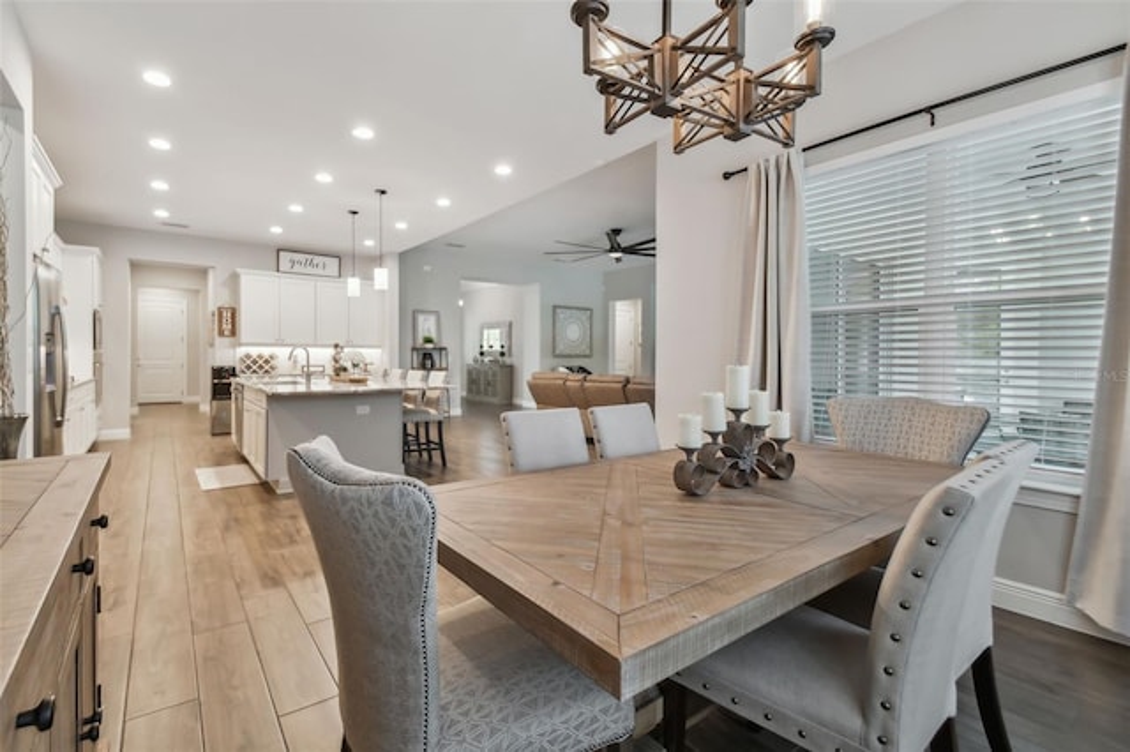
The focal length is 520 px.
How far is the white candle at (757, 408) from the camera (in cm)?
179.4
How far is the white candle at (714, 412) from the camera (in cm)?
167.6
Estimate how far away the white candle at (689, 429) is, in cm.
162.3
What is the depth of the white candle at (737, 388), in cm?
174.8
